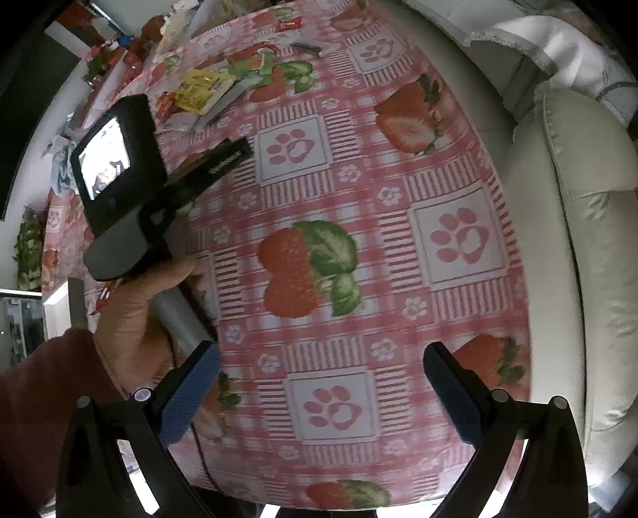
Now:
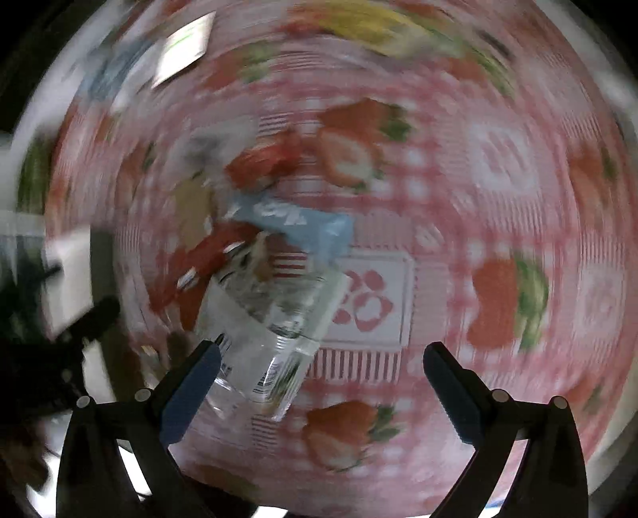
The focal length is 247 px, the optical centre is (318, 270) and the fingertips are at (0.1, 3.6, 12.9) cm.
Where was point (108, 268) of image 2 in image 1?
[81, 303]
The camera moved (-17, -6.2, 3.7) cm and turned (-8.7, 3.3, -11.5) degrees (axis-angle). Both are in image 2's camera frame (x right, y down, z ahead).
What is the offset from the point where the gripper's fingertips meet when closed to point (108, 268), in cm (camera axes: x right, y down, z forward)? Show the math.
In image 1: (81, 303)
Lens distortion: too large to triangulate
Depth ≈ 19.7 cm
Right of the camera ≈ -23.1 cm
Down from the camera ≈ -0.3 cm
Offset = (right, down, depth) - fingertips = (-23.1, -0.3, 19.7) - (0.1, 3.6, 12.9) = (-23.2, -3.9, 6.8) cm
If I closed now, would that point be between the fingertips? no
